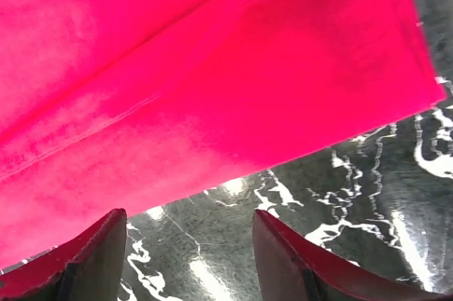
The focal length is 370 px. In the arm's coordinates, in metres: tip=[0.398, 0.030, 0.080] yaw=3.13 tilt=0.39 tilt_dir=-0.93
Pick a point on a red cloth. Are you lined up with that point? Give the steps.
Red cloth: pixel (75, 80)
Where the gripper would land: (215, 148)
Offset right in the picture ≈ -0.079 m
Offset up in the picture ≈ 0.031 m
Picture right, in the arm's axes = (cos(yaw), sin(yaw)) = (cos(3.13), sin(3.13)) = (-1.000, 0.012)
Picture up, in the arm's axes = (-sin(yaw), cos(yaw)) = (-0.012, -1.000)
Move = offset right × picture right + offset up × picture up = -0.079 × (-1.000, 0.012) + 0.031 × (-0.012, -1.000) = (0.079, -0.032) m
Goal = tip + move = (0.398, 0.030) + (0.079, -0.032) = (0.477, -0.002) m
Length of the move = √(0.079² + (-0.032)²) = 0.085 m
Lined up (within 0.02 m)? 0.085 ≥ 0.02, so no
